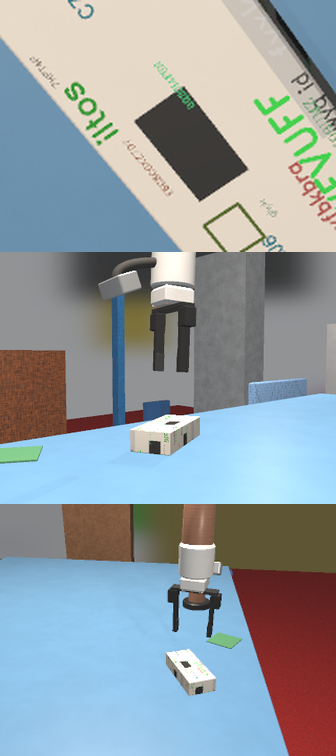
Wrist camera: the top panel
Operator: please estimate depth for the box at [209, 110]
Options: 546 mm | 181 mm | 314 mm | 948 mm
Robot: 181 mm
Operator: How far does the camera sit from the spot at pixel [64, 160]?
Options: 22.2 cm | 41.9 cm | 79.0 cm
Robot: 22.2 cm
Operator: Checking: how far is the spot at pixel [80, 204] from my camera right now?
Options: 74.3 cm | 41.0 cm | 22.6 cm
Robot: 22.6 cm
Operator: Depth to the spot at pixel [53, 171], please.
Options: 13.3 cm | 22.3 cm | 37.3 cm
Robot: 22.3 cm
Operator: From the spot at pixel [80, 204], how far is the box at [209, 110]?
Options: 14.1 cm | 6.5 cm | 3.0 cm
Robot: 6.5 cm
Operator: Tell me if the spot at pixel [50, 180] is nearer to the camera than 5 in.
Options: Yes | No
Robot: No
